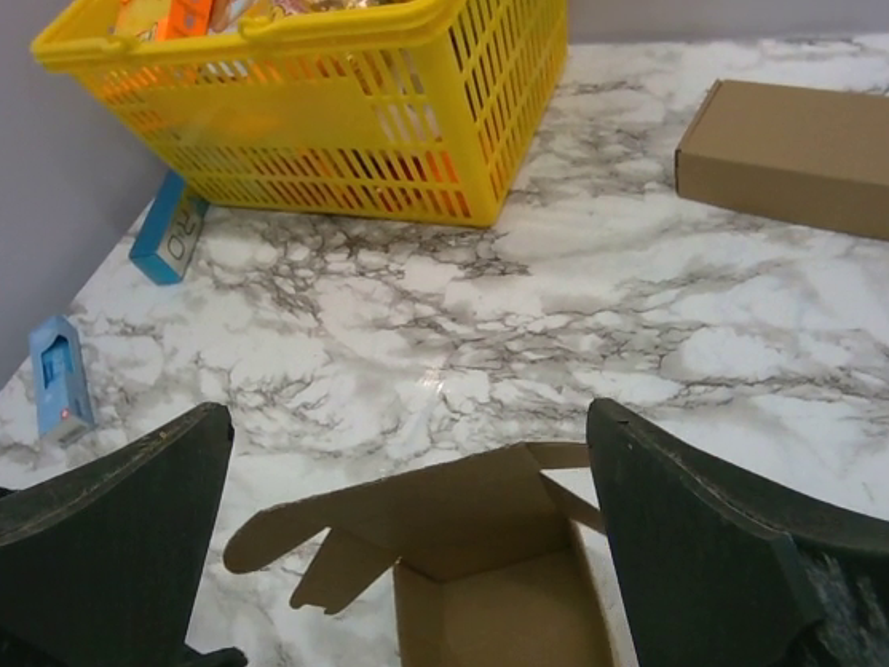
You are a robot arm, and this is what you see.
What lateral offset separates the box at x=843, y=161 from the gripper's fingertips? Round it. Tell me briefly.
Probably 30 centimetres to the right.
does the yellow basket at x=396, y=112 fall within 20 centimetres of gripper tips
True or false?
false
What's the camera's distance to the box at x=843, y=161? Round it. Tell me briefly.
Close to 44 centimetres.
